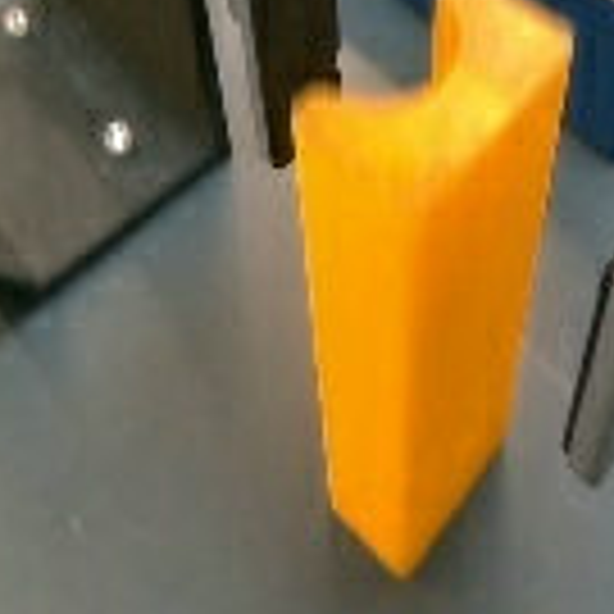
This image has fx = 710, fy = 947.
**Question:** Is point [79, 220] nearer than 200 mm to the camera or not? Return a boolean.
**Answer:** false

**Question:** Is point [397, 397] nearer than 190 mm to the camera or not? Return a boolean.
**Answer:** true

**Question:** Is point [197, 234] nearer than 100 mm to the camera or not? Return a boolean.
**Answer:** false

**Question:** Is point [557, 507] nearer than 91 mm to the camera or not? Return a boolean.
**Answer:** false

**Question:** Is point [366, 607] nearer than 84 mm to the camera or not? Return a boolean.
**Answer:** false

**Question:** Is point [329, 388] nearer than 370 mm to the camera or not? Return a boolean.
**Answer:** true

